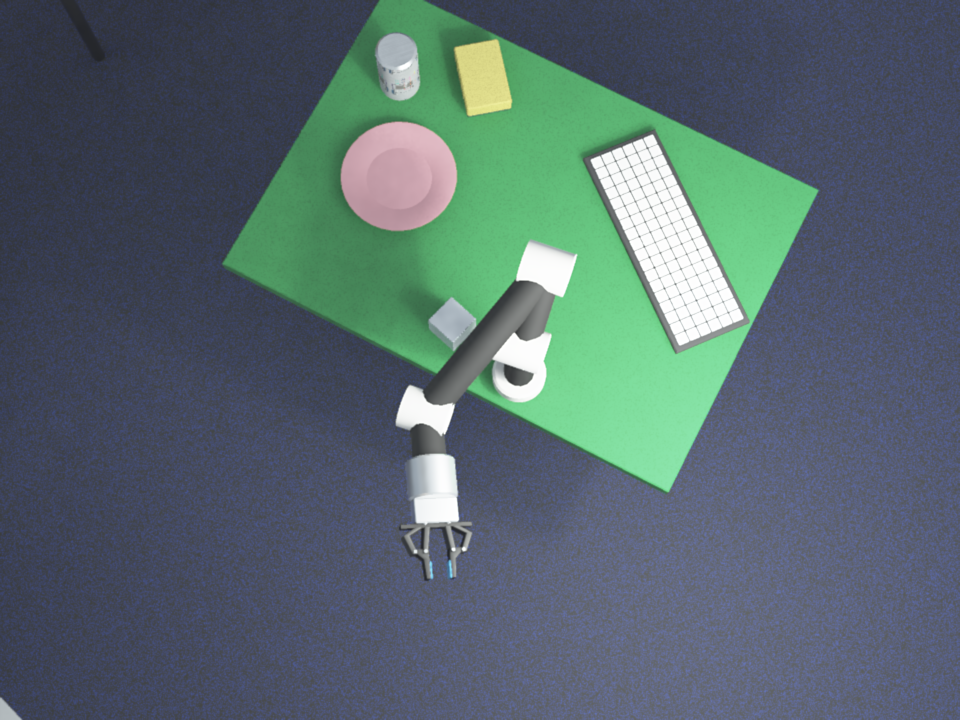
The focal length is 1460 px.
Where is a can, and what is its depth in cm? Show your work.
Location: (397, 66)
Edge pixels: (378, 68), (417, 63)
Size in pixels = sqrt((417 - 378)^2 + (68 - 63)^2) = 39 px
Real size: about 6.2 cm
Depth = focal length * real size / size in pixels = 1460 * 6.2 / 39 = 232.1 cm
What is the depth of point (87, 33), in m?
3.099
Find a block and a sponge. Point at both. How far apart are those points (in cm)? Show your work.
Block: at (452, 323), depth: about 227.1 cm
Sponge: at (482, 78), depth: about 239.3 cm
Difference across the image: about 40.8 cm
Depth difference = 239.3 - 227.1 = 12.2 cm
Total distance = sqrt(difference across the image^2 + depth difference^2) = sqrt(40.8^2 + 12.2^2) = 42.6 cm
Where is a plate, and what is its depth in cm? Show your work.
Location: (398, 176)
Edge pixels: (359, 137), (437, 215)
Size in pixels = sqrt((437 - 359)^2 + (215 - 137)^2) = 110 px
Real size: about 18.5 cm
Depth = focal length * real size / size in pixels = 1460 * 18.5 / 110 = 245.5 cm
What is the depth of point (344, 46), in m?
3.232
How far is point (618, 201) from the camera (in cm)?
235.9
